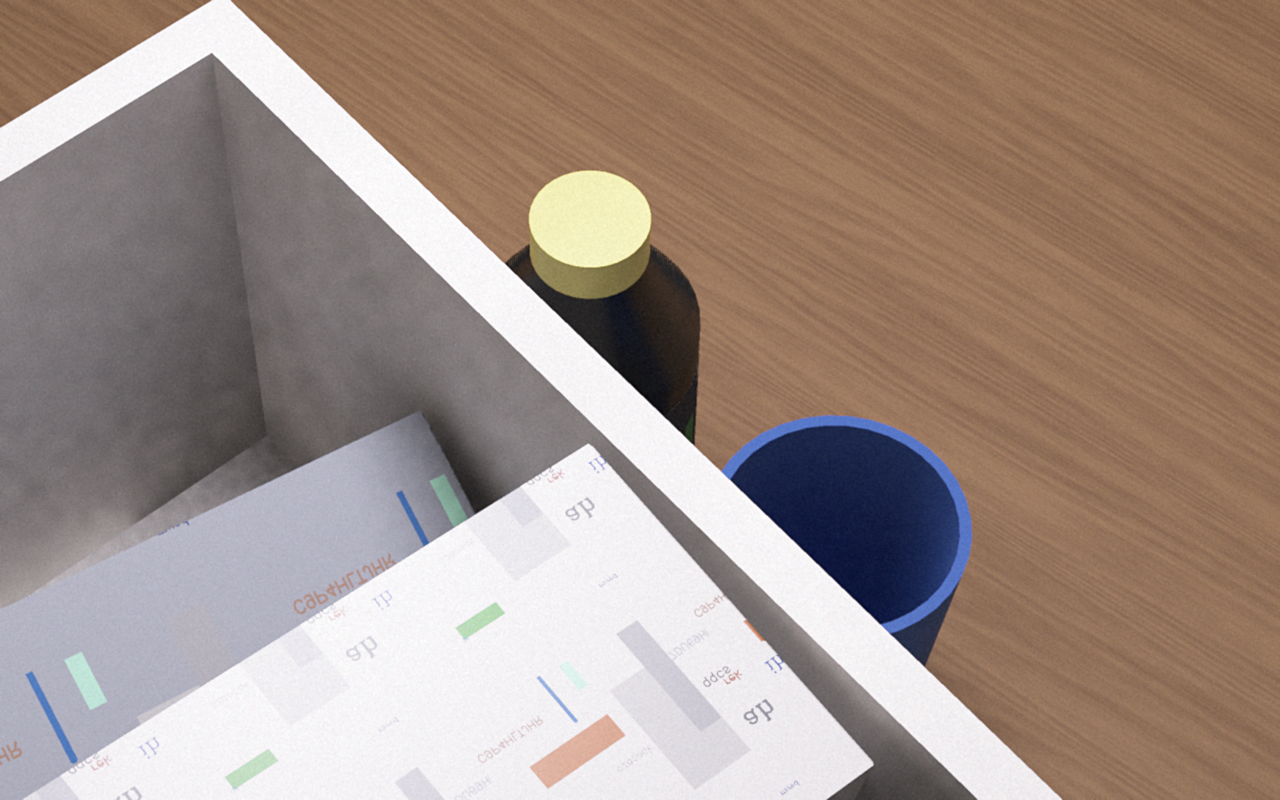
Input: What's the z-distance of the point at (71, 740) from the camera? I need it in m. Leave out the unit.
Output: 0.73
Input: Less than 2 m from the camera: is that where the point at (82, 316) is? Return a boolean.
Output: true
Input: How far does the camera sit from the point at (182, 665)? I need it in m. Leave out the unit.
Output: 0.75
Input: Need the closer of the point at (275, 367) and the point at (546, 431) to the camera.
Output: point at (546, 431)
